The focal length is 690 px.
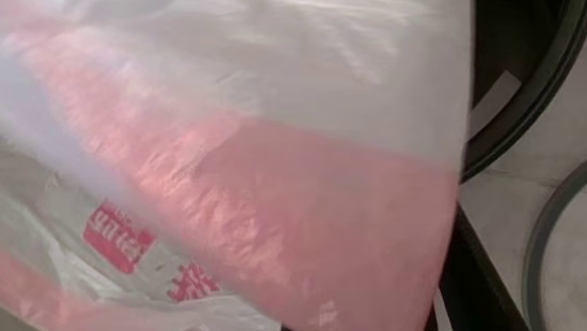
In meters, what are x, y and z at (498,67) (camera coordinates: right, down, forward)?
(0.152, -0.072, 0.504)

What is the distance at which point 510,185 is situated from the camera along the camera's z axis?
1.762ft

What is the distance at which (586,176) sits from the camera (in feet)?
1.683

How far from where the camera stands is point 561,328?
1.719 ft

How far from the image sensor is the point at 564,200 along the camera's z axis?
1.703 ft

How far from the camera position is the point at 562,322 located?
523 millimetres

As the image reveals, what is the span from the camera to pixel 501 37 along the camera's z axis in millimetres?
502

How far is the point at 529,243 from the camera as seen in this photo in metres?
0.529

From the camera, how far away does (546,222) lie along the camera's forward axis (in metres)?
0.523

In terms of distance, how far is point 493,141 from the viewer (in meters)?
0.288
